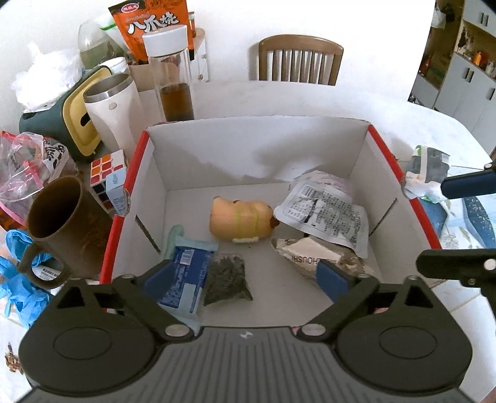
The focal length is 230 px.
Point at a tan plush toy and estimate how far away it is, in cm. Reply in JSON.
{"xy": [240, 222], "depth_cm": 24.2}
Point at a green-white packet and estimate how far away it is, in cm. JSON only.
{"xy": [425, 174], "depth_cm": 31.2}
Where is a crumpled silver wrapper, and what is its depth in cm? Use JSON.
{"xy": [313, 254], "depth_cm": 21.8}
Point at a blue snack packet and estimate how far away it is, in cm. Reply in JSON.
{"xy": [186, 279], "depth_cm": 23.0}
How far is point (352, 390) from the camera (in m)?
0.034
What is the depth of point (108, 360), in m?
0.040
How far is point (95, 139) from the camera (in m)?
0.355
